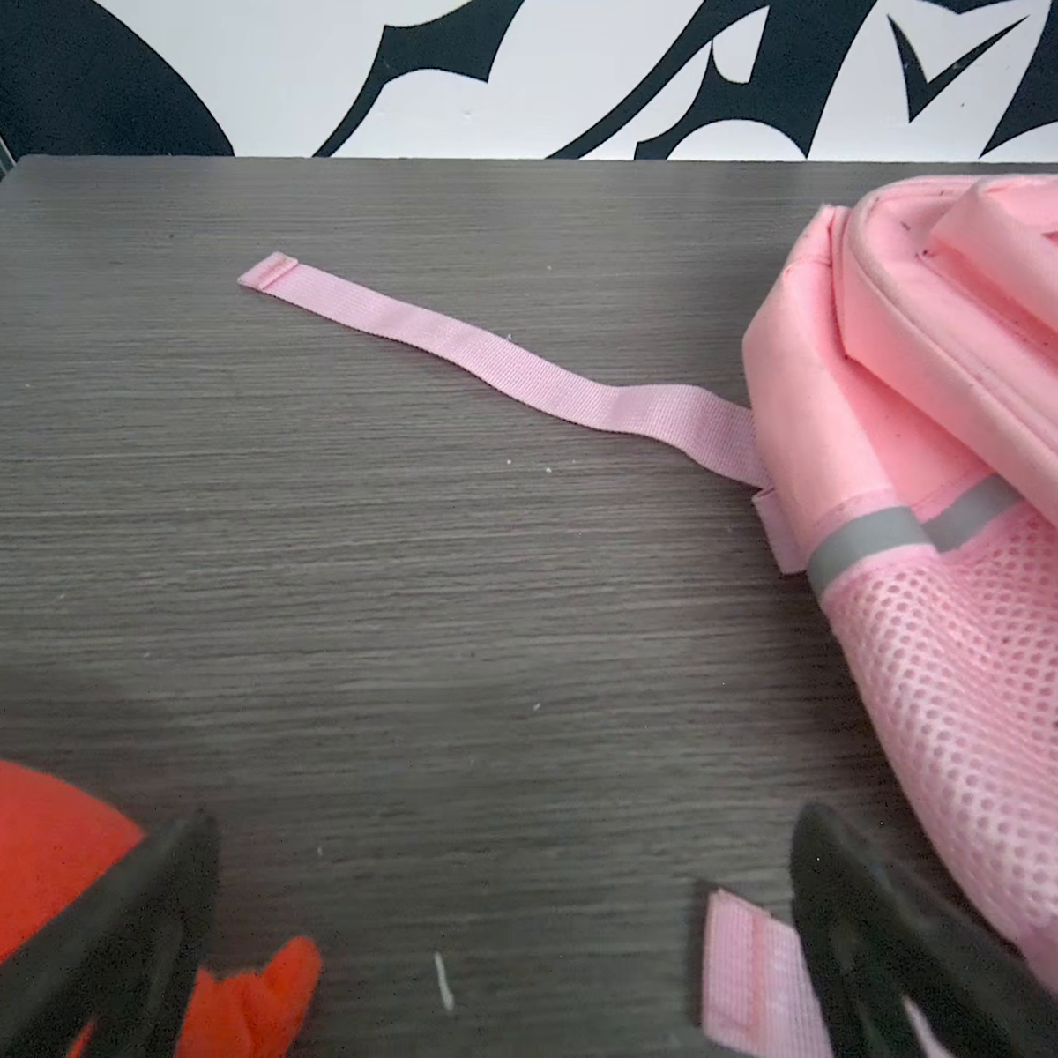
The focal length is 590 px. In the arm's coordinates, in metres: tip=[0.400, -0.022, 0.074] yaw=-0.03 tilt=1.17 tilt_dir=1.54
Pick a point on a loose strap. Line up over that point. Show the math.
Loose strap: pixel (508, 368)
Going straight down, the gripper lands at: (485, 912)
Error right in the image ≈ 0.010 m
Error up in the image ≈ 0.178 m
Image right, in the arm's axes = (cos(yaw), sin(yaw)) = (cos(-0.03), sin(-0.03)) = (1.000, -0.030)
Image up, in the arm's axes = (-sin(yaw), cos(yaw)) = (0.030, 1.000)
Move = error right × image right + error up × image up = 0.010 × (1.000, -0.030) + 0.178 × (0.030, 1.000) = (0.015, 0.178) m
Target = tip + move = (0.400, -0.022) + (0.015, 0.178) = (0.415, 0.156) m
Distance to move = √(0.015² + 0.178²) = 0.179 m
Lined up to begin with (within 0.02 m)? 0.179 ≥ 0.02, so no
